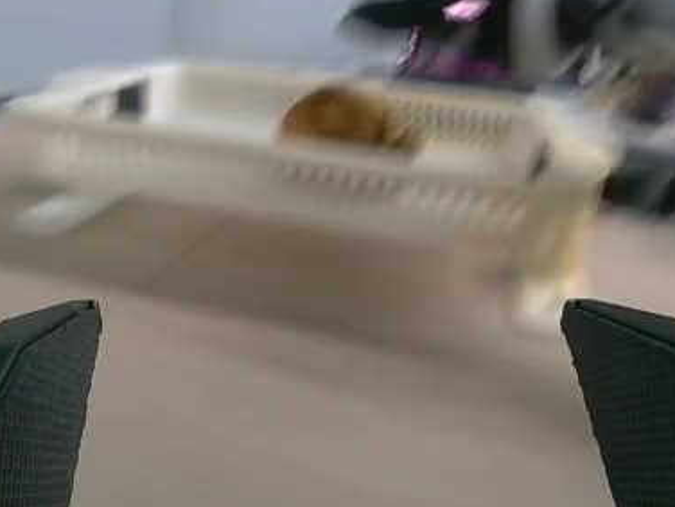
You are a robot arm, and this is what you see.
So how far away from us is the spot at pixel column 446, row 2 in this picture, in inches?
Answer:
About 17.9 in
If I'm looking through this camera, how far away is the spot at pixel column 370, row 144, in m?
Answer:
About 0.446 m
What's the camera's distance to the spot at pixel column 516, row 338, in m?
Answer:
About 0.436 m
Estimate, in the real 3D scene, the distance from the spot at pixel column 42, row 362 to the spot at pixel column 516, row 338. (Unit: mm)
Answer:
About 387 mm
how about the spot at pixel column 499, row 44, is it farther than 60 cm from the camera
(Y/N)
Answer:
N
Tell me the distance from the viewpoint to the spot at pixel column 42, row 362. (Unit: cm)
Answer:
About 7.7 cm
